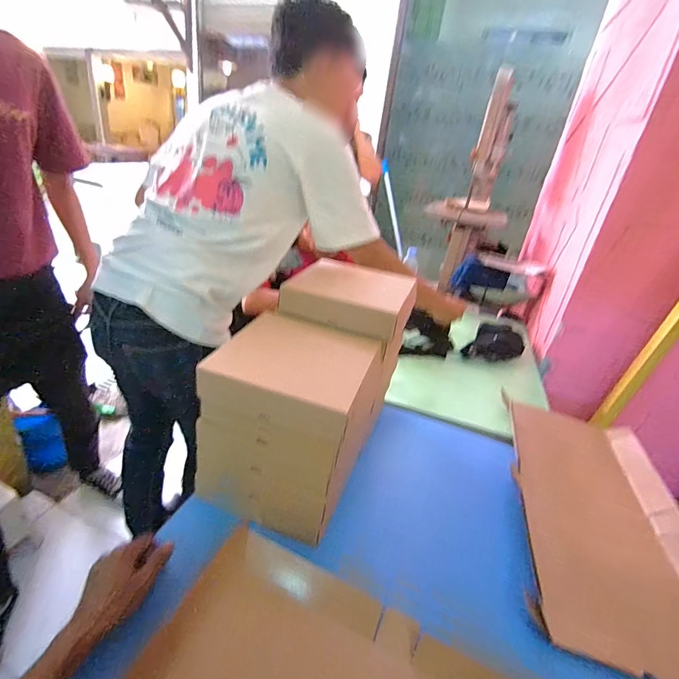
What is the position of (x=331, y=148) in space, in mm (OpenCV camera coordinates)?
(-21, -388, 789)

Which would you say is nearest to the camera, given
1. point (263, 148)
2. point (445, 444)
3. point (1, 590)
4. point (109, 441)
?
point (263, 148)

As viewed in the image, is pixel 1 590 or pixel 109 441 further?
pixel 109 441

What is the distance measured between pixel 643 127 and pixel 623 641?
41.76 inches

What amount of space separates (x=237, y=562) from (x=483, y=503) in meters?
0.472

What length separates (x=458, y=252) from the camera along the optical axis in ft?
6.634

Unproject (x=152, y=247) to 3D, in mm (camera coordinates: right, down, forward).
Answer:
(-396, -193, 782)

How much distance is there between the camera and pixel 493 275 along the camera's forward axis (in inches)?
61.92

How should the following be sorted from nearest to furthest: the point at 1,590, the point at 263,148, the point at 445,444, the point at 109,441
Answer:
the point at 263,148
the point at 445,444
the point at 1,590
the point at 109,441

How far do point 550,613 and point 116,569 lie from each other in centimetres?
61.6

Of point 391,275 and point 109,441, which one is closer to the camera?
point 391,275

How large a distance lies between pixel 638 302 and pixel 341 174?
0.887 metres

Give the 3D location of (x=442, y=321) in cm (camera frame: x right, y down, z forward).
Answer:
(28.3, -5.1, 111.6)

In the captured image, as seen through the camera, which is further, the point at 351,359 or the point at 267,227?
the point at 267,227

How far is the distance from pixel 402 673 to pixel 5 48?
1.239m

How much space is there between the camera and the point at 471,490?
31.17 inches

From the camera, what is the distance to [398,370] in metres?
1.198

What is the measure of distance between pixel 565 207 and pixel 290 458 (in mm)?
1522

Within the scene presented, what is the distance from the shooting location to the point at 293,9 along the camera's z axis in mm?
806

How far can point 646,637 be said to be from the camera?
1.769ft

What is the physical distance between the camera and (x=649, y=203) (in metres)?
1.024

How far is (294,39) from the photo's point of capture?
83.9 cm

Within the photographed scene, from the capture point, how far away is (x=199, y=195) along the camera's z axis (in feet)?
2.518
